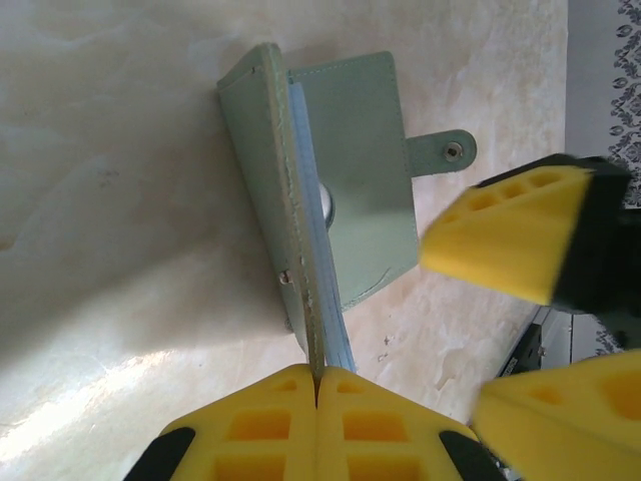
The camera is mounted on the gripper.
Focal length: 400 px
Relative to the jaws, the side-to-side position of the grey-green card holder at x=351, y=170 is 1.4 centimeters right.
The axial distance from the jaws to the grey-green card holder at x=351, y=170 is 9.5 centimeters.
For the arm to point straight at the grey-green card holder at x=351, y=170, its up/down shift in the gripper's own frame is 2.6 centimeters up.
